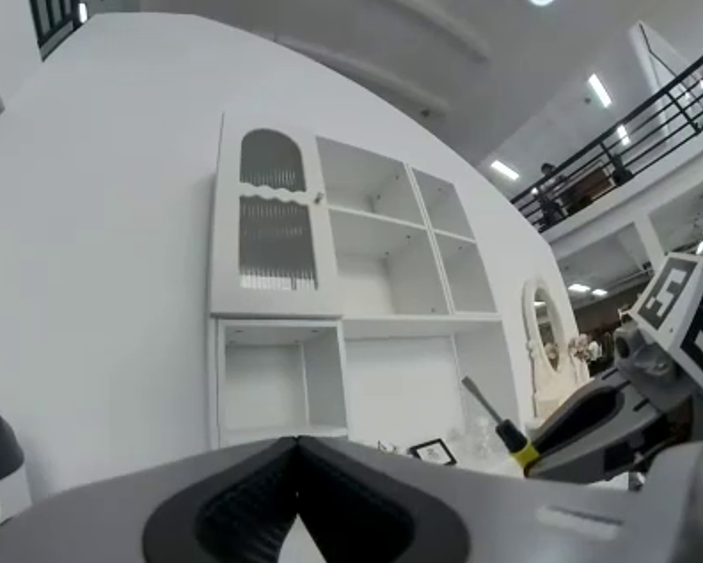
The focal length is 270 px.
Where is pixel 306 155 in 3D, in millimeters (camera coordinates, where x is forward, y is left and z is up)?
(779, 128, 388)

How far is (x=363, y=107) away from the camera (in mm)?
1681

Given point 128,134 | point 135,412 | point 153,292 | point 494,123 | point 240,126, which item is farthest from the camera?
point 494,123

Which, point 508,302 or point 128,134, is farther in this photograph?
point 508,302

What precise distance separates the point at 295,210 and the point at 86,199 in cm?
72.0

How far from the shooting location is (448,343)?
114.5 centimetres

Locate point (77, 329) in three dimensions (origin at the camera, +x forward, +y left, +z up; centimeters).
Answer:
(47.9, 72.2, -11.3)

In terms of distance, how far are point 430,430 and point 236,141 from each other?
3.855 feet

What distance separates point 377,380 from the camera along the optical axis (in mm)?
895

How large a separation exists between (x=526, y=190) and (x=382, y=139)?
487.6 cm

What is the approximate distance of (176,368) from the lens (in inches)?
23.01

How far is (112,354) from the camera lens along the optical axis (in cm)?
51.0

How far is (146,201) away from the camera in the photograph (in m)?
0.716

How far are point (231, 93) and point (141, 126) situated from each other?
518 millimetres

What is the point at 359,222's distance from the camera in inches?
33.44

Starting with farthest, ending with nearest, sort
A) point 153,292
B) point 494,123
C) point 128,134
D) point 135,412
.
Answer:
point 494,123
point 128,134
point 153,292
point 135,412

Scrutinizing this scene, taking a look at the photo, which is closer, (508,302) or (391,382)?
(391,382)

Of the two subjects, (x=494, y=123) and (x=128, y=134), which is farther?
(x=494, y=123)

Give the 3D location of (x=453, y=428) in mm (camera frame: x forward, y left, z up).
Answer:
(991, -435, -586)

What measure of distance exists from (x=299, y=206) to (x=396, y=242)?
1.452 feet

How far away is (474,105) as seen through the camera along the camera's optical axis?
4.967m

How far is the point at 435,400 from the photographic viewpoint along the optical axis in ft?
3.264

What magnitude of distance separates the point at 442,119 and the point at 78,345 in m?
6.686
